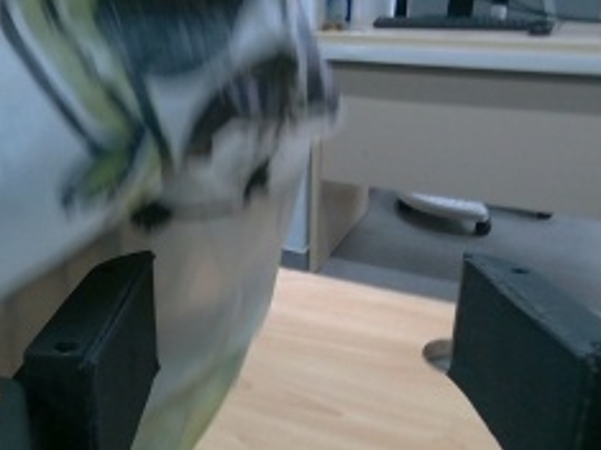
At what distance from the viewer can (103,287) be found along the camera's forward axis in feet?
0.280

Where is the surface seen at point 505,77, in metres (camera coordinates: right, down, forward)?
(0.485, -0.349, 1.386)

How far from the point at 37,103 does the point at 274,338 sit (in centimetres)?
40.6

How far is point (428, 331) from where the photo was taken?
1.613ft

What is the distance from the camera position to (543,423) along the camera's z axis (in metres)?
0.078

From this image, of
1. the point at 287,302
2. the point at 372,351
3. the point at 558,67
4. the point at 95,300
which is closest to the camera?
the point at 95,300

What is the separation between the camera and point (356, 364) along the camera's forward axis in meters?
0.445

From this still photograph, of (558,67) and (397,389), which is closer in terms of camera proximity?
(397,389)

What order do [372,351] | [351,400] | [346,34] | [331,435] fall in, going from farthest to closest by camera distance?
[346,34] → [372,351] → [351,400] → [331,435]

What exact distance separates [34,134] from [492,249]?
6.546ft

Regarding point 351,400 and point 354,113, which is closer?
point 351,400

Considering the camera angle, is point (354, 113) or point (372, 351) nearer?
point (372, 351)

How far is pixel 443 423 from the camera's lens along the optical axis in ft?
1.276

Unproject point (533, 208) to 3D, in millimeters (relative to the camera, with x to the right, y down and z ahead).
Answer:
(595, -41, 1482)

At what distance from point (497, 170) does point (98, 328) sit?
1514 mm

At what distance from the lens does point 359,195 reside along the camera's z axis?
6.949ft

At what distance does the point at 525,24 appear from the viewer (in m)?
1.532

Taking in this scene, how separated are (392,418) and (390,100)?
4.038 feet

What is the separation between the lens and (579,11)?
6.025 feet

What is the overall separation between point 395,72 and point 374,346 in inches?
45.11

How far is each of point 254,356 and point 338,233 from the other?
4.976 feet

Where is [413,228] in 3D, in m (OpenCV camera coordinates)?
(0.413, 0.017, 2.106)

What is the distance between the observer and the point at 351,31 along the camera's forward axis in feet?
5.015
